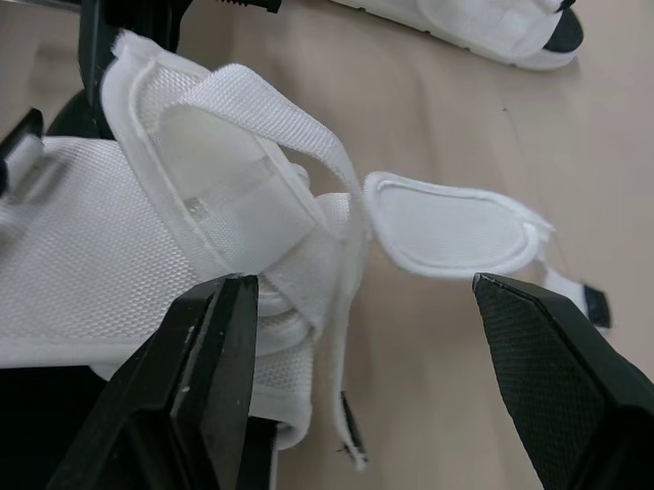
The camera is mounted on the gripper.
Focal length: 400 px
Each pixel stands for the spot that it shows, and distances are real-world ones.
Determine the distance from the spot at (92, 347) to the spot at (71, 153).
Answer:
6.2 cm
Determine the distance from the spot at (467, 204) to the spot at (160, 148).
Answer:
12.7 cm
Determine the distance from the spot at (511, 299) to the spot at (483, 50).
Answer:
25.7 cm
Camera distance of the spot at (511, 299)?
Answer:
8.4 cm
